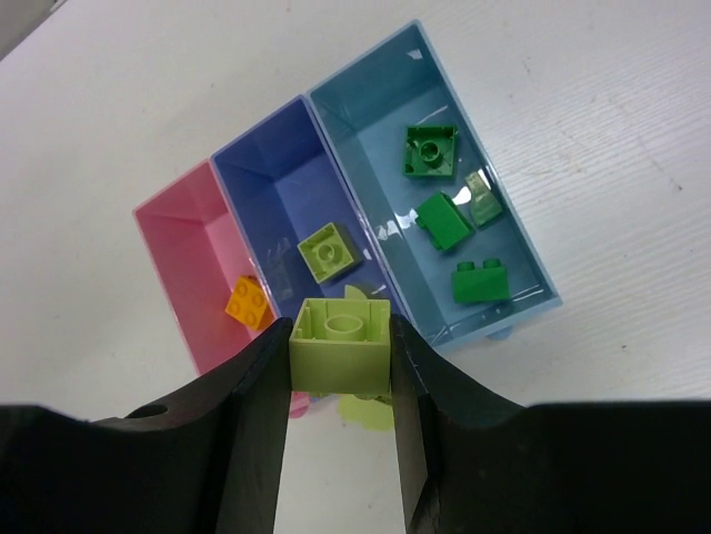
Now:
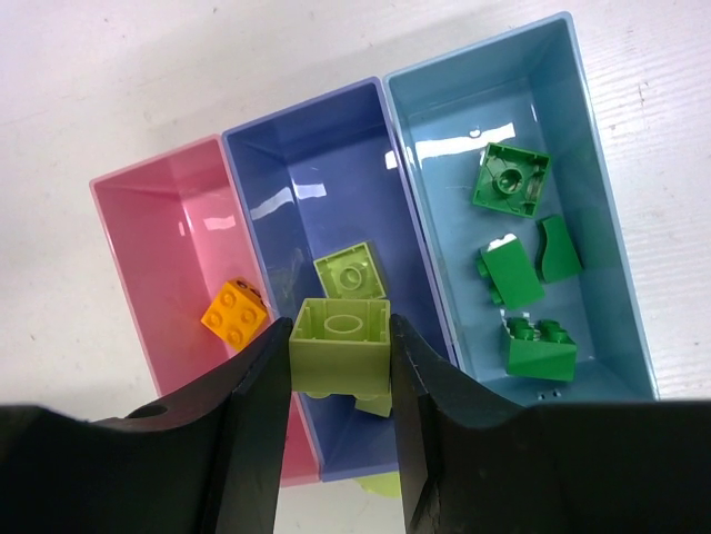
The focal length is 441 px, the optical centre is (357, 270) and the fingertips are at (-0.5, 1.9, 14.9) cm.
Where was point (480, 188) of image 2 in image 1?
[409, 162]
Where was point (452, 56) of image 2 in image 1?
[346, 69]
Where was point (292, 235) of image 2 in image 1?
[281, 229]
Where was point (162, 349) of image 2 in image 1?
[198, 338]
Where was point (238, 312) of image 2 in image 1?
[250, 298]
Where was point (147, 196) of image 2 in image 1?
[177, 220]
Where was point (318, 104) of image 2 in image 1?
[270, 123]
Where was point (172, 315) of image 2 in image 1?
[203, 309]
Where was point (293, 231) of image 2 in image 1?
[281, 227]
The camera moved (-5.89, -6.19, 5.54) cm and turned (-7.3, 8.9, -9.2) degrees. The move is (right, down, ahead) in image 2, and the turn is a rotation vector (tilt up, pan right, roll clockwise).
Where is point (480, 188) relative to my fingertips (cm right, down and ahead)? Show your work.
In image 1: (409, 162)
Lens distortion: small
With the camera's turn undone = (409, 162) rotated by (7.3, -8.9, 9.2) degrees = (363, 106)
Parallax in x = 363 - 480 = -117 px
Pixels from centre = 363 - 357 = 6 px
Depth = (focal length · move right - pixels from centre · move ahead) / parallax = (441 · (-5.89) - 6 · 5.54) / (-117) = (-2597.49 - 33.24) / (-117) = -2630.73 / (-117) = 22.5 cm
Right of the camera = (x - centre x) · depth / focal length = (480 - 357) · 22.5 / 441 = 6.3 cm
Down from the camera = (y - centre y) · depth / focal length = (188 - 270) · 22.5 / 441 = -4.2 cm
From the fingertips = (right, down, depth) - fingertips = (6.3, -4.2, 22.5) - (-0.5, 1.9, 14.9) = (6.8, -6.1, 7.6) cm
Between the fingers? no
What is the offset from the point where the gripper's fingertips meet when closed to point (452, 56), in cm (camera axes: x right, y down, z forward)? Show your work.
In image 1: (346, 69)
Lens distortion: small
With the camera's turn undone = (346, 69) rotated by (7.3, -8.9, 9.2) degrees = (314, -11)
Parallax in x = 314 - 452 = -138 px
Pixels from centre = 314 - 357 = -43 px
Depth = (focal length · move right - pixels from centre · move ahead) / parallax = (441 · (-5.89) - (-43) · 5.54) / (-138) = (-2597.49 - (-238.22)) / (-138) = -2359.27 / (-138) = 17.1 cm
Right of the camera = (x - centre x) · depth / focal length = (452 - 357) · 17.1 / 441 = 3.7 cm
Down from the camera = (y - centre y) · depth / focal length = (56 - 270) · 17.1 / 441 = -8.3 cm
From the fingertips = (right, down, depth) - fingertips = (3.7, -8.3, 17.1) - (-0.5, 1.9, 14.9) = (4.2, -10.2, 2.2) cm
Between the fingers? no
